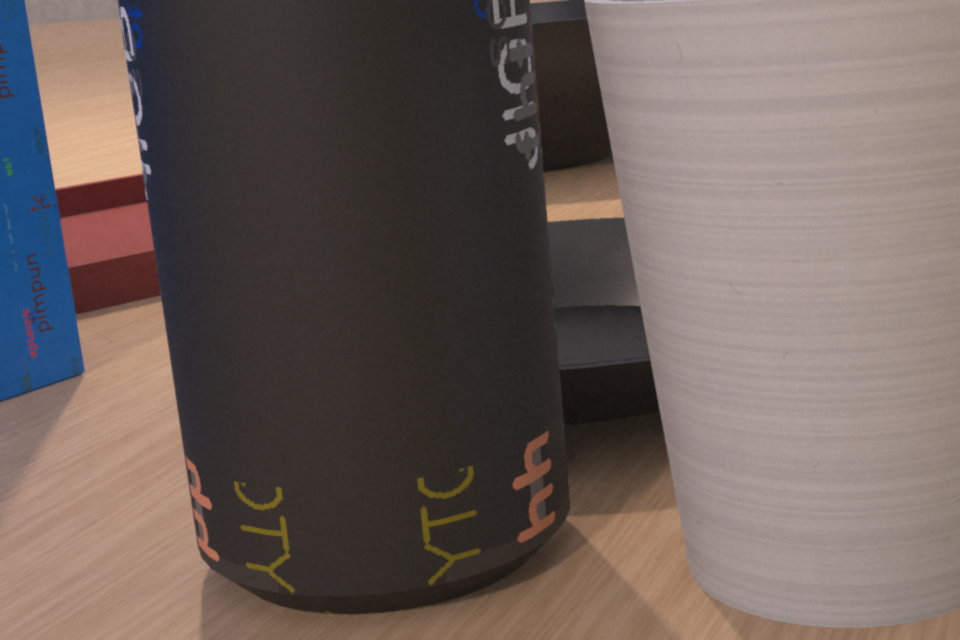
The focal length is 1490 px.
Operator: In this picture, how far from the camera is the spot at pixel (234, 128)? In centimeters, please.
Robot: 21.6 centimeters.
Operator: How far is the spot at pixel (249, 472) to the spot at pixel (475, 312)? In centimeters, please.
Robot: 4.3 centimeters.
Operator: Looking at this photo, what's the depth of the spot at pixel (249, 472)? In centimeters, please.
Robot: 23.1 centimeters.
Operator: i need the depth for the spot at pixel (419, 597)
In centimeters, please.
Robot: 23.5 centimeters.
